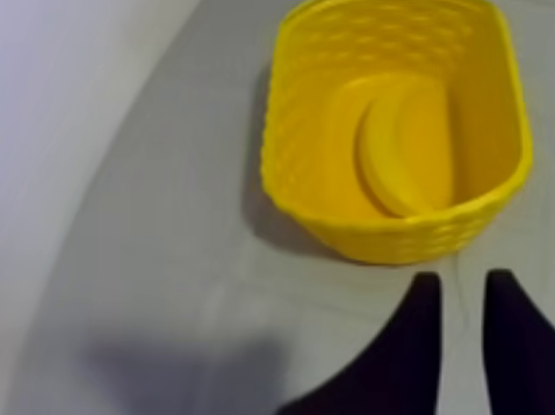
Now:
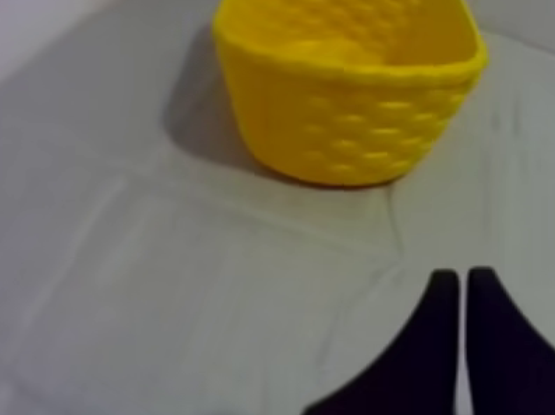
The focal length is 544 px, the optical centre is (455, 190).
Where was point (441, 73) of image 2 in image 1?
[482, 204]
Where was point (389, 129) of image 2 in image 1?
[444, 237]
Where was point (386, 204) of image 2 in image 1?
[453, 270]
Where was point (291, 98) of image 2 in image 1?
[349, 238]
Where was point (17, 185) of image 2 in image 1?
[134, 303]
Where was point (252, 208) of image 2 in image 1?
[338, 296]
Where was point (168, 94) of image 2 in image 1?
[241, 173]
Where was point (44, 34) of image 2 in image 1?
[107, 124]
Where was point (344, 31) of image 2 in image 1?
[398, 61]
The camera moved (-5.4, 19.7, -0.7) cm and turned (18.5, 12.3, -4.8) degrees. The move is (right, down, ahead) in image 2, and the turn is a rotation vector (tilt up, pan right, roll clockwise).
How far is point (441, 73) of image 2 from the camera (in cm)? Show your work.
Same point in image 1: (482, 204)
Lens distortion: small
Corrected for the turn = (482, 204) rotated by (-18.5, -12.3, 4.8) degrees = (352, 387)
Parallax in y = 387 - 73 = 314 px
Pixels from centre = 387 - 190 = 197 px
Depth = (focal length × move down - pixels from centre × move ahead) / parallax = (544 × 19.7 - 197 × (-0.7)) / 314 = (10716.8 - (-137.9)) / 314 = 10854.7 / 314 = 34.6 cm
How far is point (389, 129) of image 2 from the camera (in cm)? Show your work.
Same point in image 1: (444, 237)
Lens distortion: small
Corrected for the turn = (444, 237) rotated by (-18.5, -12.3, 4.8) degrees = (305, 424)
Parallax in y = 424 - 129 = 295 px
Pixels from centre = 424 - 190 = 234 px
Depth = (focal length × move down - pixels from centre × move ahead) / parallax = (544 × 19.7 - 234 × (-0.7)) / 295 = (10716.8 - (-163.8)) / 295 = 10880.6 / 295 = 36.9 cm
